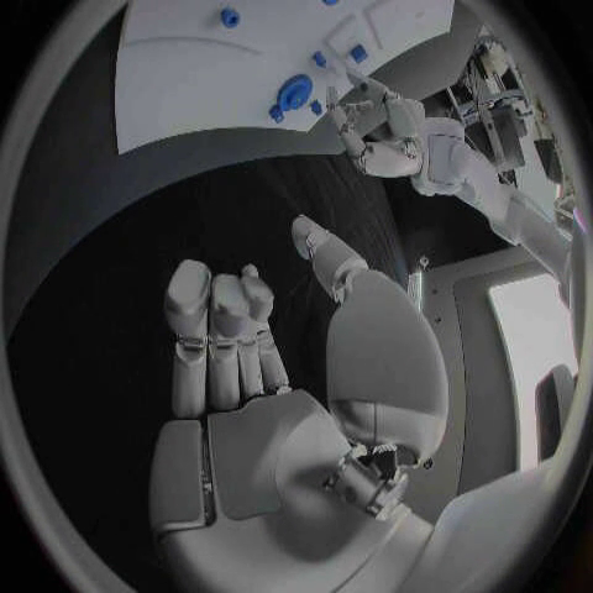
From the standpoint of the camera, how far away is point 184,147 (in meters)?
0.179

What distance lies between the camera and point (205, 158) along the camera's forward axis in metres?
0.238

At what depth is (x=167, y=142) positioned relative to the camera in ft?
0.483

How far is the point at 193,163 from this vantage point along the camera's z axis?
22.6 centimetres

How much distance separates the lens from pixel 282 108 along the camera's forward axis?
0.681 feet
